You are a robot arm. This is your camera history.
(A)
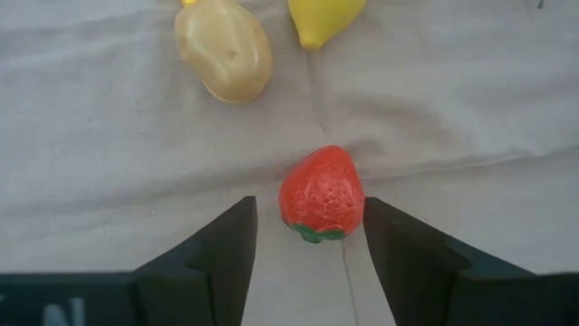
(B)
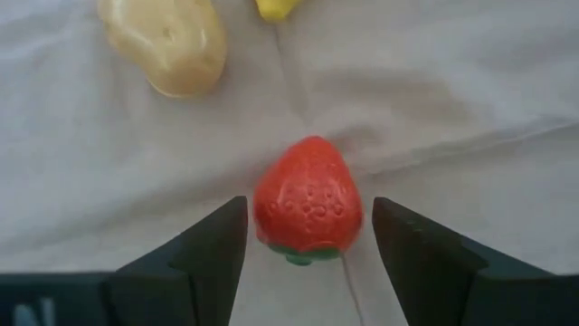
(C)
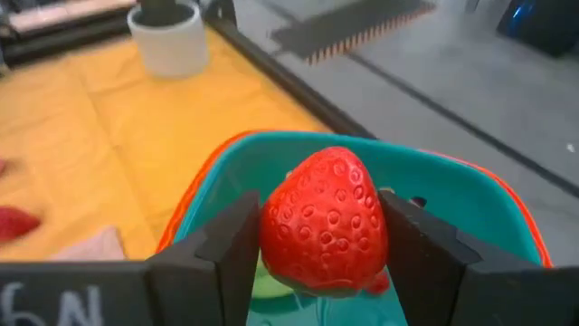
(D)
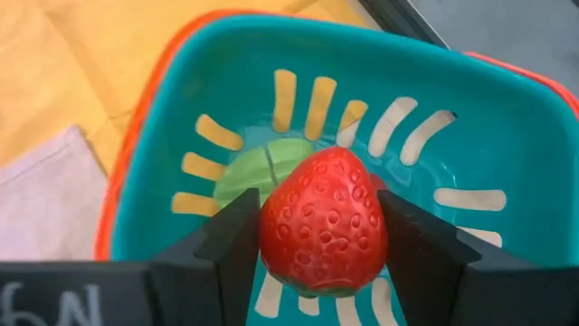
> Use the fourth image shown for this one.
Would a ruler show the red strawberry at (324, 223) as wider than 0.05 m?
no
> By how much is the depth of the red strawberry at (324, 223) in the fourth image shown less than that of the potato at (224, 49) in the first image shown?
0.057 m
